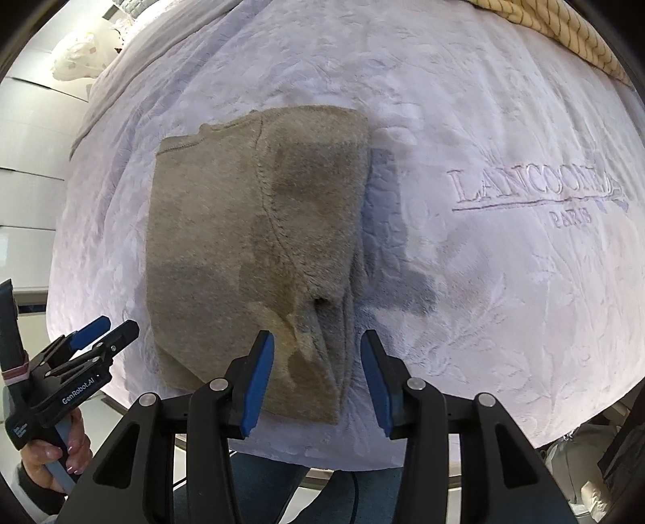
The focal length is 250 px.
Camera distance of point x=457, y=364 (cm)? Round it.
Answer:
14 centimeters
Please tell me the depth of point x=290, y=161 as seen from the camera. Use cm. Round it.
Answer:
18 centimeters
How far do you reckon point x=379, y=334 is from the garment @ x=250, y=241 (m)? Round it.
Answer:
0.12 meters
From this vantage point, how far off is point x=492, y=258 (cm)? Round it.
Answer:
14 centimeters
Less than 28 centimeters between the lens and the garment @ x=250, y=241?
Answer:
Yes
